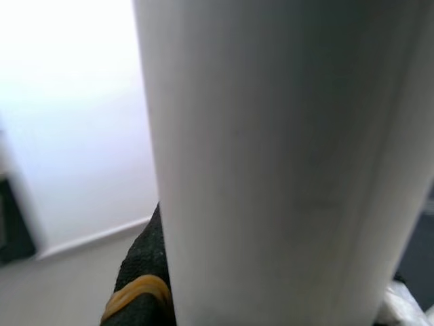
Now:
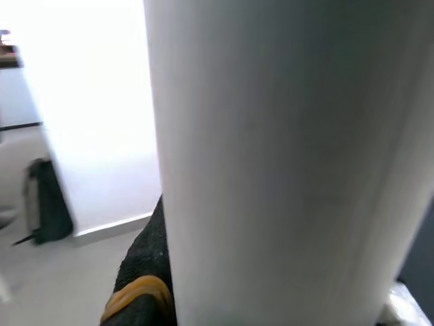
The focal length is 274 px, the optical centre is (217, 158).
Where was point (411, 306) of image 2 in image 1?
moved
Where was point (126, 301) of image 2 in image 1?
on the gripper
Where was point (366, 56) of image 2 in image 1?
out of view
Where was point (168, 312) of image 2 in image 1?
on the gripper
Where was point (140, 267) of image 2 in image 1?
on the gripper
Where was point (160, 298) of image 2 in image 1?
on the gripper
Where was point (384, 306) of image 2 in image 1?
moved
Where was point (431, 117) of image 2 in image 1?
out of view
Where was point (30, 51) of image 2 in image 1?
out of view
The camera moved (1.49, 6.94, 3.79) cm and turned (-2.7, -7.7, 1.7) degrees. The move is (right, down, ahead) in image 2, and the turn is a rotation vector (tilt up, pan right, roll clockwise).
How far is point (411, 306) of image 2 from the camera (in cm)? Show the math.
Same point in image 1: it moved, so can't triangulate
Estimated depth ≈ 6.8 cm
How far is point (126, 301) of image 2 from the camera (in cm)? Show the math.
Same point in image 1: it moves with the camera, so can't triangulate
Estimated depth ≈ 6.2 cm
